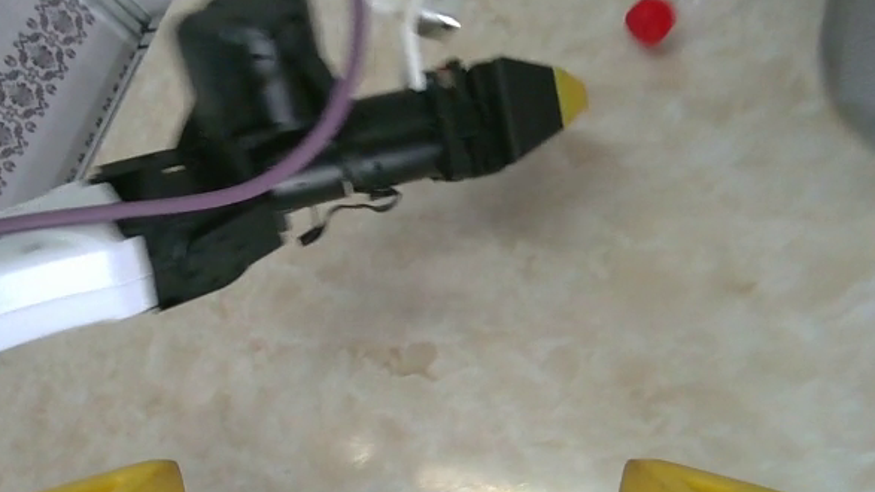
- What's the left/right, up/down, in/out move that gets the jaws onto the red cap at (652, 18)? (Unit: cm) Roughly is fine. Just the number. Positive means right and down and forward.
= [18, -5, 38]
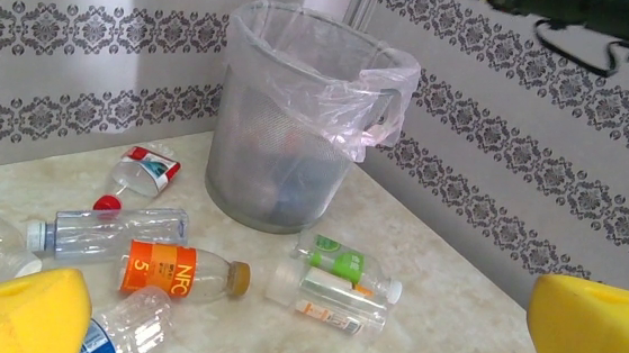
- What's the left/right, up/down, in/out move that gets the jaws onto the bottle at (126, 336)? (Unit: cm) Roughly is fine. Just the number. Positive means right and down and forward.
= [-17, 29, 22]
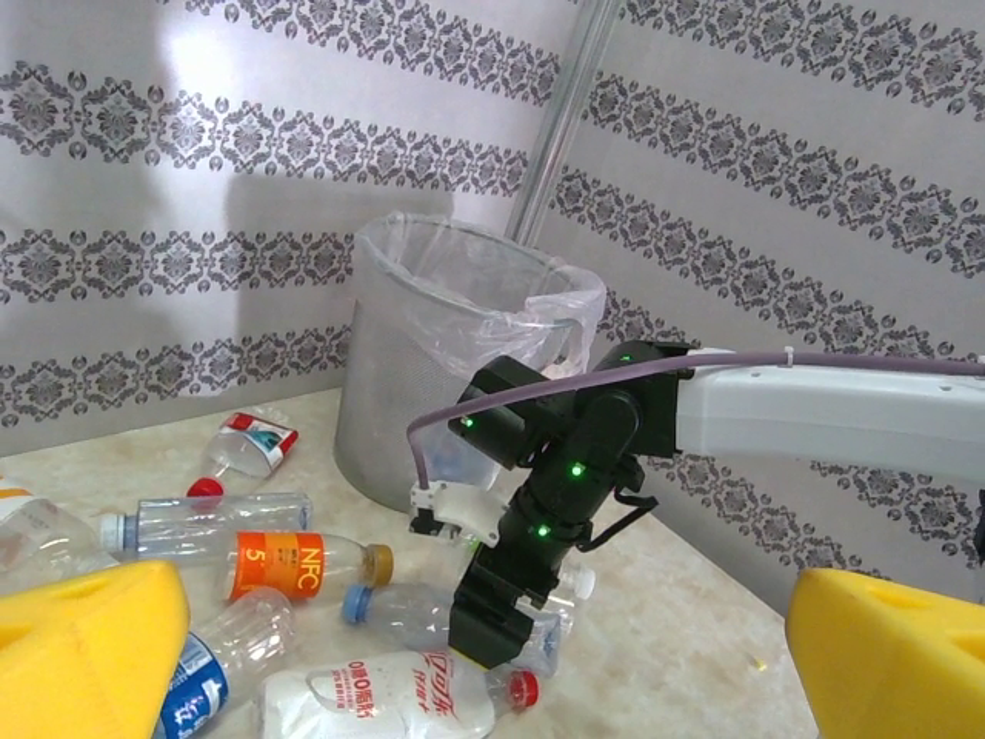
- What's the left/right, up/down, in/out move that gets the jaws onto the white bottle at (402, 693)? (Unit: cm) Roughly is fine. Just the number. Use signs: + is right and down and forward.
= [-6, 36, 24]
